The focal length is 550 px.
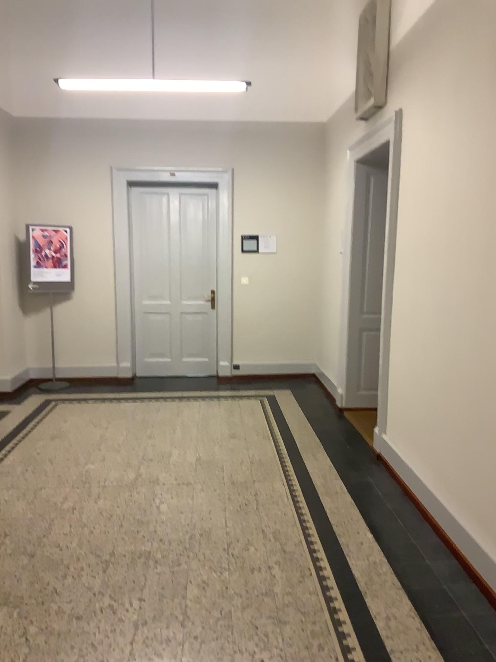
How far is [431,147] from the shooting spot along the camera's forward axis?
3238 mm

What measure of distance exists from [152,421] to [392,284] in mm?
2474

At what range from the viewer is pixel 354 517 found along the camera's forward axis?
319cm

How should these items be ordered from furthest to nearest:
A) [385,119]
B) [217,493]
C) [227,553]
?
[385,119]
[217,493]
[227,553]

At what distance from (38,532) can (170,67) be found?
3.35m

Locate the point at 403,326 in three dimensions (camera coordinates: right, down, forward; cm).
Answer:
(106, 1, 373)

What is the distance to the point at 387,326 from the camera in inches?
151

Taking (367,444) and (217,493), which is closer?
(217,493)

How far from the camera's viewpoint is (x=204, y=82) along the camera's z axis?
4.59m

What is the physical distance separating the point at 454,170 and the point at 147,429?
3.17 m

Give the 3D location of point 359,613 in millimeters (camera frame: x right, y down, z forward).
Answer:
(482, 1241, 2359)

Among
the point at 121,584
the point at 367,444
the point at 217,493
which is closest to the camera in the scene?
the point at 121,584

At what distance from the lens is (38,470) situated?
3.86 meters

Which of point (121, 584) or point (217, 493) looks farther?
point (217, 493)

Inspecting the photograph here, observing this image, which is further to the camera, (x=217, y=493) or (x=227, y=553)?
(x=217, y=493)

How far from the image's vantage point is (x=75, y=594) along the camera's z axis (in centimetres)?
247

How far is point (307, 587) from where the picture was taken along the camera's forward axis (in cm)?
255

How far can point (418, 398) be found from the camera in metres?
3.42

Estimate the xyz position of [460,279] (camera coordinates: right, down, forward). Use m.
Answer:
(1.10, -0.23, 2.84)

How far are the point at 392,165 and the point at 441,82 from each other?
79cm

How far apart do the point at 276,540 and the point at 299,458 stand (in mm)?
1188

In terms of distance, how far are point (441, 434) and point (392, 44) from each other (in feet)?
8.90

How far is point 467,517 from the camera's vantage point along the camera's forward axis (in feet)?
8.98
